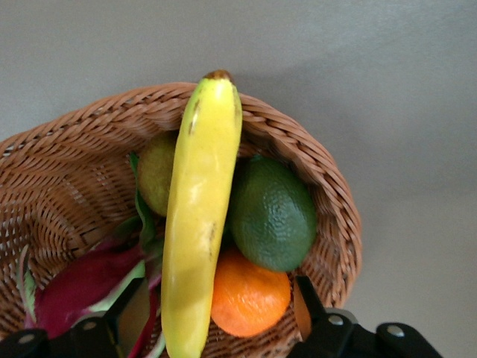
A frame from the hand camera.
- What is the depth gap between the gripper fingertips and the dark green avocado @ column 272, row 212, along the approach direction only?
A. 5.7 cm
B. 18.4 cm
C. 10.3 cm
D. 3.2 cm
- D
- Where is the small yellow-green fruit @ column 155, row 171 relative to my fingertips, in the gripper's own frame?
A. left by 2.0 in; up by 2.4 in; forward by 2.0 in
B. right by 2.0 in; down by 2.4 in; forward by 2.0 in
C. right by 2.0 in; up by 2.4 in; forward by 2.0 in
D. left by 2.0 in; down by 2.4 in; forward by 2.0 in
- A
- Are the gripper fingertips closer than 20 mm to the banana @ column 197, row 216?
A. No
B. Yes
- A
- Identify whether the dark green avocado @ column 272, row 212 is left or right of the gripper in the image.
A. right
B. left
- A
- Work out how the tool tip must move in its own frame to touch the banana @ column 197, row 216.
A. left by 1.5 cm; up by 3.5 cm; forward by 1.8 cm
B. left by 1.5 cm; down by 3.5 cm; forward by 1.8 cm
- A
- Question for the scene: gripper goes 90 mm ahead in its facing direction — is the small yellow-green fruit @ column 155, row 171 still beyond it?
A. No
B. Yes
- A
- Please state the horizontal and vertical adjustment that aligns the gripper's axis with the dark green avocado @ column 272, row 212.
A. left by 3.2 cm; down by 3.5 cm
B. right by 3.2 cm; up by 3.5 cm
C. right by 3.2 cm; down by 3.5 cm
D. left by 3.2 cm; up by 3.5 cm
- B
